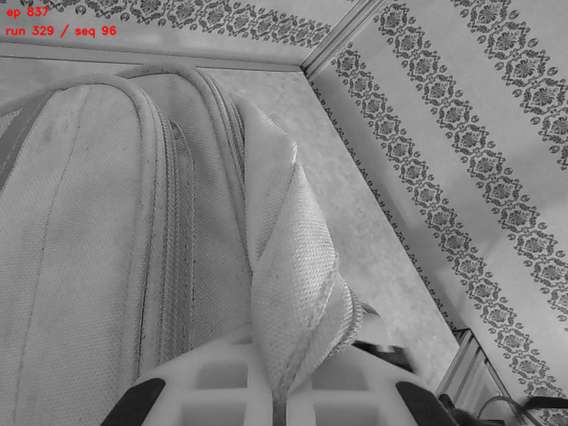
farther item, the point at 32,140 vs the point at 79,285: the point at 32,140
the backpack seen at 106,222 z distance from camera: 124 mm
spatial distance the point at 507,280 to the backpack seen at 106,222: 803 mm
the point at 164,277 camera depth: 112 mm
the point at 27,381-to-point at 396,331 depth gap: 520 mm
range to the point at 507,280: 711 mm
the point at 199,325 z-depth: 113 mm
